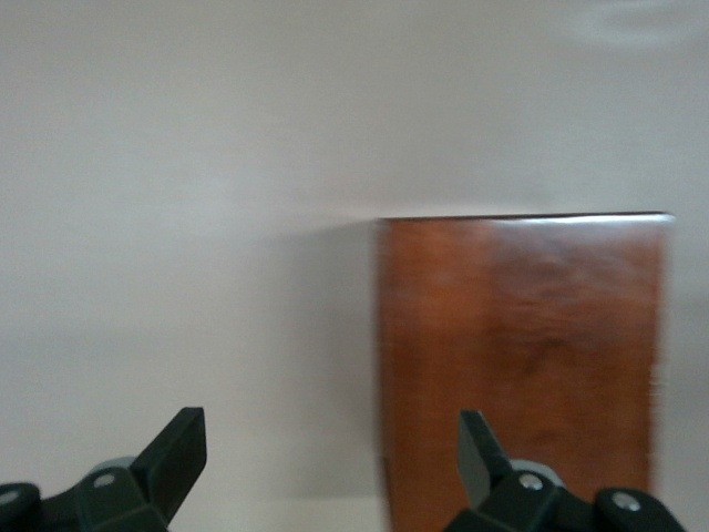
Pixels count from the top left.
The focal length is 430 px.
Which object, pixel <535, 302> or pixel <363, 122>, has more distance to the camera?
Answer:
Pixel <363, 122>.
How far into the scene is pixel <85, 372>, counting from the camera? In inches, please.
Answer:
24.3 in.
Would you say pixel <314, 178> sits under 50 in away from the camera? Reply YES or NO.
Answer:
YES.
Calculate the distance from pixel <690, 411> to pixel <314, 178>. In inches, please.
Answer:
25.3 in.
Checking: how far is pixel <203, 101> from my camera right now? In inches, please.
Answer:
22.8 in.
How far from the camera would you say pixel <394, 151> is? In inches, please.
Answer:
23.2 in.
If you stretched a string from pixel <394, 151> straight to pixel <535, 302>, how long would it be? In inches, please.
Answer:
11.7 in.
